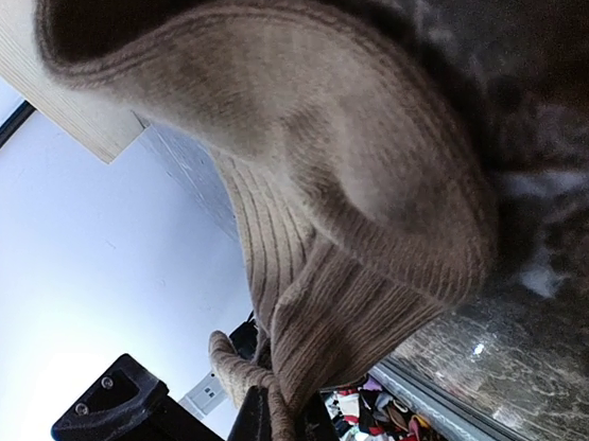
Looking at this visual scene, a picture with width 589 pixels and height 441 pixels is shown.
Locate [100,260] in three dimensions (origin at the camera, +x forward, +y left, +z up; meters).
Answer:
(0.758, 0.449, -0.093)

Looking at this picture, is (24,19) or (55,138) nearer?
(24,19)

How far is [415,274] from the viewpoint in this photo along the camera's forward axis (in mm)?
62

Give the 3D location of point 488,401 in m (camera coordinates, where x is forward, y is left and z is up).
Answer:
(0.121, -0.080, -0.073)

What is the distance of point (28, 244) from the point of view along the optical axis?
719 millimetres

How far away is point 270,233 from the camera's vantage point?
9.0 centimetres

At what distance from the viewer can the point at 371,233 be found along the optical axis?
0.06m

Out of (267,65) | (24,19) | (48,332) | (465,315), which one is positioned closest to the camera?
(267,65)

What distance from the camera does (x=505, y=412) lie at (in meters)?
0.11

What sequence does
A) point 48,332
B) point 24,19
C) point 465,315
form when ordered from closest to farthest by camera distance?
point 465,315, point 24,19, point 48,332

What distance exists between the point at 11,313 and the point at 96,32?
95.7cm

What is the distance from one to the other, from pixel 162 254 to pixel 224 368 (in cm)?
73.2

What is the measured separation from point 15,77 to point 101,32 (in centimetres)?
15.9

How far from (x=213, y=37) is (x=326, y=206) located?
3.4 centimetres

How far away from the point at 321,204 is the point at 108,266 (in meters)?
0.83

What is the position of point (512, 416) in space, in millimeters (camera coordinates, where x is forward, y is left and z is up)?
(108, -84, -74)

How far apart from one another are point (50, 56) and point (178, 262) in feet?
2.55

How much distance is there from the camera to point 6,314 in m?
0.69

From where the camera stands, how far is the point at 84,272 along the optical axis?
0.75 metres

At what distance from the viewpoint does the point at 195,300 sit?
0.80 m

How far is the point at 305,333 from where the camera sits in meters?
0.08

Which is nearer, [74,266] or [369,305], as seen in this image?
[369,305]

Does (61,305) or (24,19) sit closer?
(24,19)
